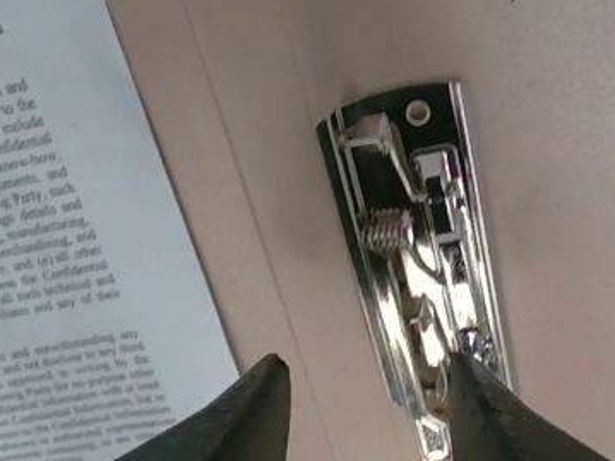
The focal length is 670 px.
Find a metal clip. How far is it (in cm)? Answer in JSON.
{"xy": [394, 146], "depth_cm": 15.7}
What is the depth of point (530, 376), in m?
0.190
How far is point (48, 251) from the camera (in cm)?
17.6
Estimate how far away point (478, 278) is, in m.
0.175
